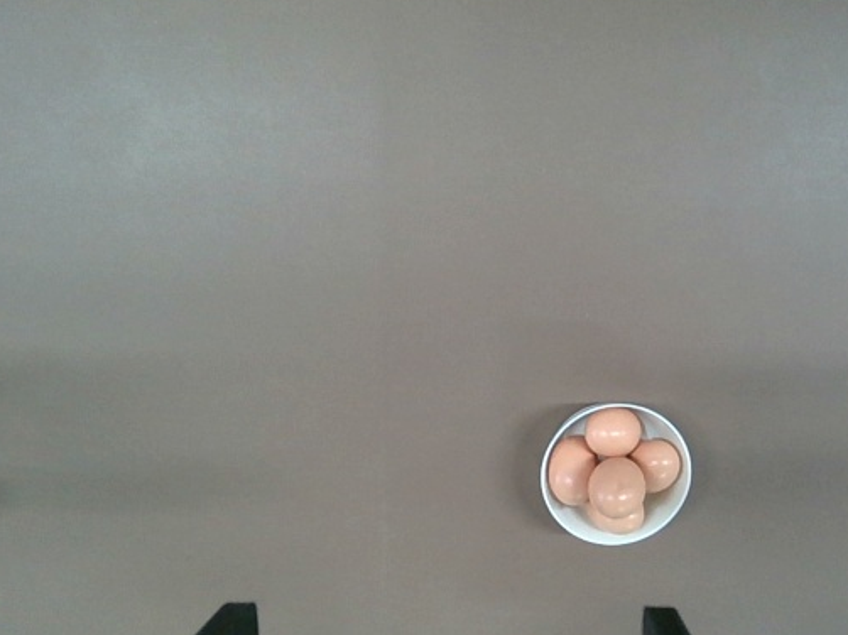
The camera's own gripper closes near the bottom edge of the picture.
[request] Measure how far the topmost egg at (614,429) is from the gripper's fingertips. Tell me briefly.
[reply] approx 35.4 cm
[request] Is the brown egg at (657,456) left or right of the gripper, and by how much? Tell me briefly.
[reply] Something like 13.7 cm to the right.
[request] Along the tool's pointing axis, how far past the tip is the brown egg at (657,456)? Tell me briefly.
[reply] 34.1 cm from the fingertips.
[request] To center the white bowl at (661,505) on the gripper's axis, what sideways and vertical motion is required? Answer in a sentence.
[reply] Move the gripper 14.5 cm to the right and 8.1 cm down.
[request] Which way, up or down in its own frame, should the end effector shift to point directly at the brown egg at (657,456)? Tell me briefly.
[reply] Shift down.
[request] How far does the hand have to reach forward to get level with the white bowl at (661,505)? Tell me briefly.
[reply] The white bowl: 35.4 cm.
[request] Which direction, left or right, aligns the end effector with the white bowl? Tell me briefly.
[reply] Right for the white bowl.
